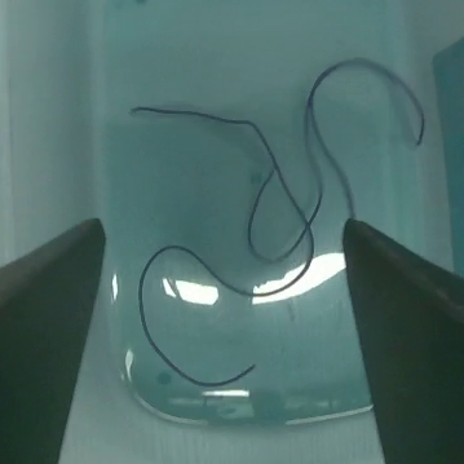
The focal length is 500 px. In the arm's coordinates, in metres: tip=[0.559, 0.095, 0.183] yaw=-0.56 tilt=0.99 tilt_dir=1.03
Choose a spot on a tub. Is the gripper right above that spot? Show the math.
Tub: pixel (4, 60)
Going straight down, the gripper lands at: (231, 238)
Error right in the image ≈ -0.109 m
Error up in the image ≈ 0.087 m
Image right, in the arm's axes = (cos(yaw), sin(yaw)) = (cos(-0.56), sin(-0.56)) = (0.847, -0.531)
Image up, in the arm's axes = (-sin(yaw), cos(yaw)) = (0.531, 0.847)
Move = error right * image right + error up * image up = -0.109 * (0.847, -0.531) + 0.087 * (0.531, 0.847) = (-0.046, 0.132) m
Target = tip + move = (0.559, 0.095) + (-0.046, 0.132) = (0.513, 0.227) m
Length of the move = sqrt((-0.046)^2 + 0.132^2) = 0.140 m
Lined up (within 0.02 m)? 0.140 >= 0.02, so no
